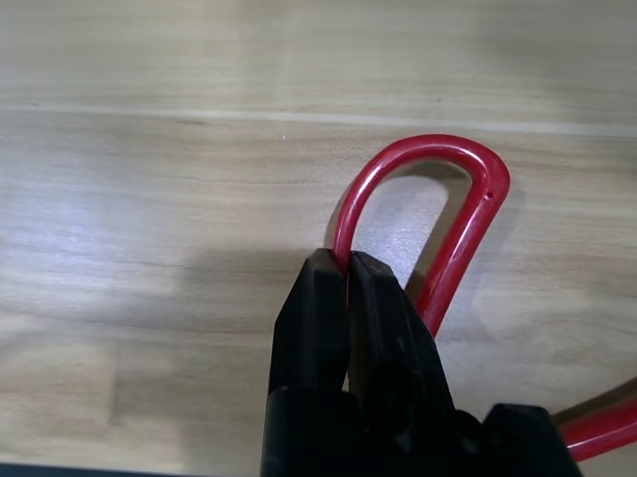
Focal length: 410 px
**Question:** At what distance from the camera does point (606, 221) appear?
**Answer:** 5.1 inches

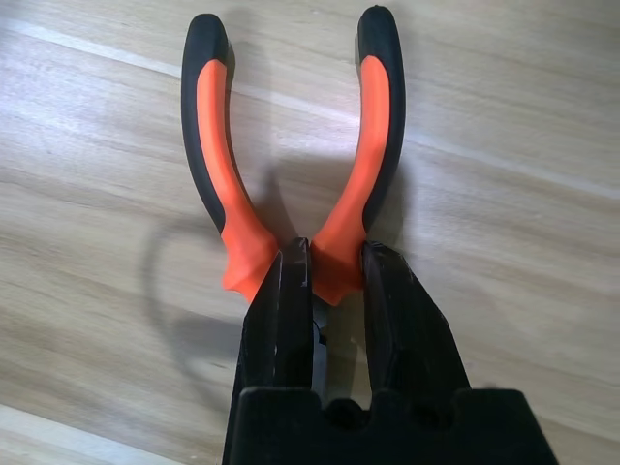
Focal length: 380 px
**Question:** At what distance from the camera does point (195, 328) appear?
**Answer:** 5.4 inches

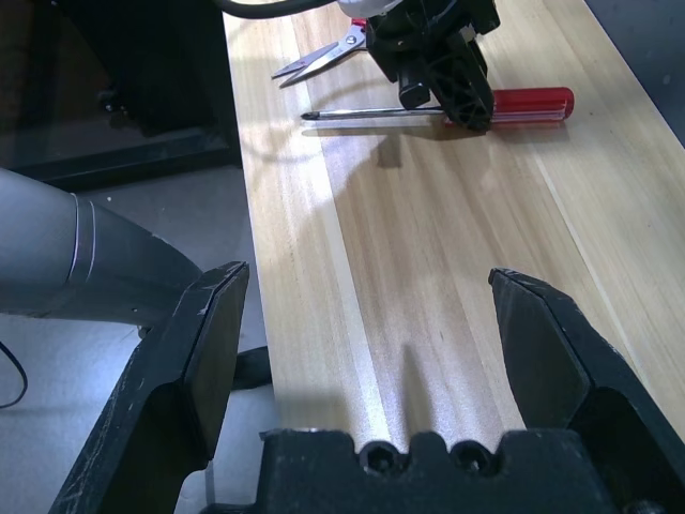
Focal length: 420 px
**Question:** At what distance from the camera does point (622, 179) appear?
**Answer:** 10.8 inches

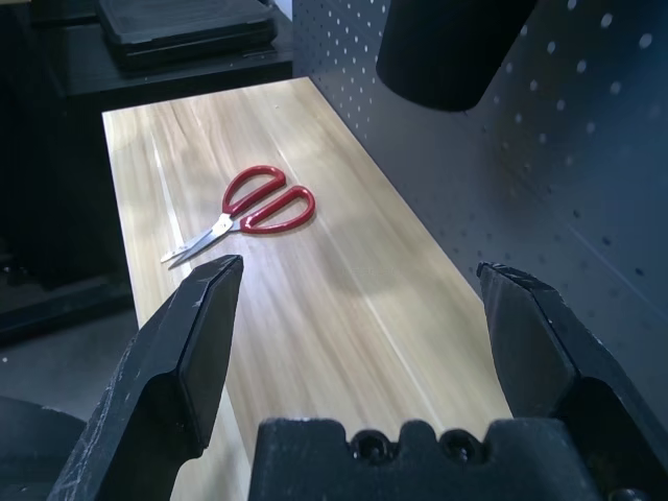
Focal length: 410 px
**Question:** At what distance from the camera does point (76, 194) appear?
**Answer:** 34.8 inches

